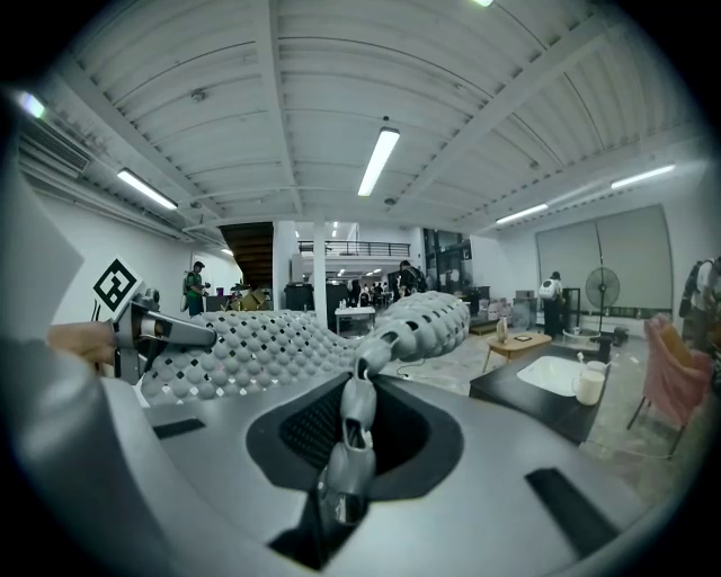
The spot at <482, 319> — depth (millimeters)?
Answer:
approx. 4168 mm
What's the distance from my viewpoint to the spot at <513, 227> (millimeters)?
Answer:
approx. 3730 mm
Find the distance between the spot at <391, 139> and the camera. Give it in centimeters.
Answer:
approx. 129.4 cm
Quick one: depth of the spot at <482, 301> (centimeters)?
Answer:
approx. 449.3 cm
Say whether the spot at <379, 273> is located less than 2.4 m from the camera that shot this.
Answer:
no
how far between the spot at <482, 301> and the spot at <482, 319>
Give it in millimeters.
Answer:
approx. 629 mm
